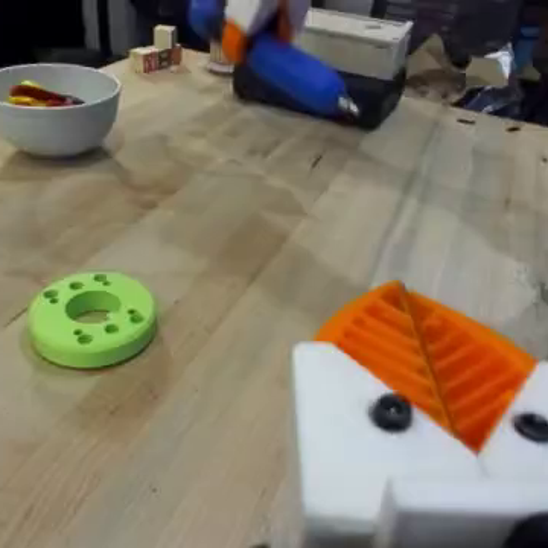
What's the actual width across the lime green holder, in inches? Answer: 3.3
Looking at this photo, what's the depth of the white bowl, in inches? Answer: 22.5
